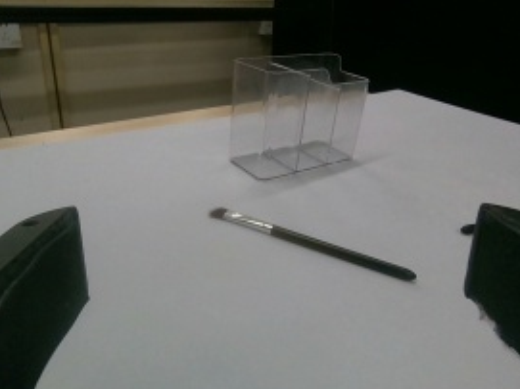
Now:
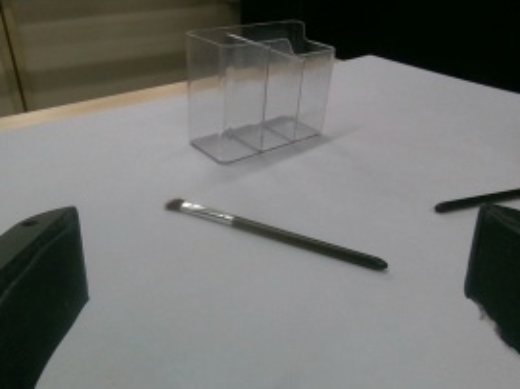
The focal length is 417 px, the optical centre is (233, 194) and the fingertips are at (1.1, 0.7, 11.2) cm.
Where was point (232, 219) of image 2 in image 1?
[271, 228]
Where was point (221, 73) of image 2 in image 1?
[264, 98]
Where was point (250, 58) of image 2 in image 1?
[291, 85]
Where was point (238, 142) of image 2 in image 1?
[276, 162]
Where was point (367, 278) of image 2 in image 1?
[396, 288]
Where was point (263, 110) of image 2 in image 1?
[300, 134]
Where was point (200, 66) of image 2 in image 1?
[245, 91]
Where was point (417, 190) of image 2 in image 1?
[443, 213]
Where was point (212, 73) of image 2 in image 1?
[255, 98]
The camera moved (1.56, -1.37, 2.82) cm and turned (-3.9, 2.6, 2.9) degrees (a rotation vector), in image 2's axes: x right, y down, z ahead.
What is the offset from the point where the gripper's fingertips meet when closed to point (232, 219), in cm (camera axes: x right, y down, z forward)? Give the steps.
Same point in image 1: (271, 228)
Lens distortion: small
With the camera's turn undone = (271, 228) rotated by (3.9, -2.6, -2.9) degrees = (253, 198)
Disparity in x = 253 - 232 = 21 px
Pixels from centre = 253 - 233 = 20 px
Depth = (focal length · move right - pixels from centre · move ahead) / disparity = (417 · 1.56 - 20 · 2.82) / 21 = (650.52 - 56.4) / 21 = 594.12 / 21 = 28.3 cm
Right of the camera = (x - centre x) · depth / focal length = (232 - 233) · 28.3 / 417 = -0.1 cm
Down from the camera = (y - centre y) · depth / focal length = (219 - 194) · 28.3 / 417 = 1.7 cm
Offset = (right, down, depth) - fingertips = (-0.1, 1.7, 28.3) - (1.1, 0.7, 11.2) = (-1.2, 1.0, 17.1) cm
Between the fingers? no
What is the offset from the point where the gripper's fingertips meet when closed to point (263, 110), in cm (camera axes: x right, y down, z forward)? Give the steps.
Same point in image 1: (300, 134)
Lens distortion: small
With the camera's turn undone = (300, 134) rotated by (3.9, -2.6, -2.9) degrees = (278, 102)
Disparity in x = 278 - 263 = 15 px
Pixels from centre = 278 - 233 = 45 px
Depth = (focal length · move right - pixels from centre · move ahead) / disparity = (417 · 1.56 - 45 · 2.82) / 15 = (650.52 - 126.9) / 15 = 523.62 / 15 = 34.9 cm
Right of the camera = (x - centre x) · depth / focal length = (263 - 233) · 34.9 / 417 = 2.5 cm
Down from the camera = (y - centre y) · depth / focal length = (110 - 194) · 34.9 / 417 = -7.0 cm
Offset = (right, down, depth) - fingertips = (2.5, -7.0, 34.9) - (1.1, 0.7, 11.2) = (1.4, -7.7, 23.7) cm
Between the fingers? no
